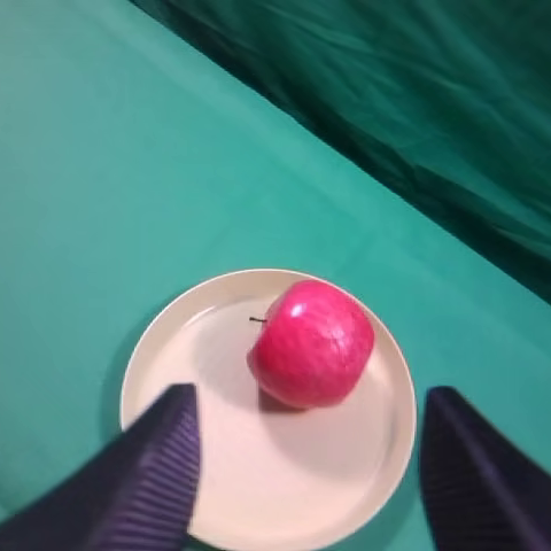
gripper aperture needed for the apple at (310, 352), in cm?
approx. 7.5 cm
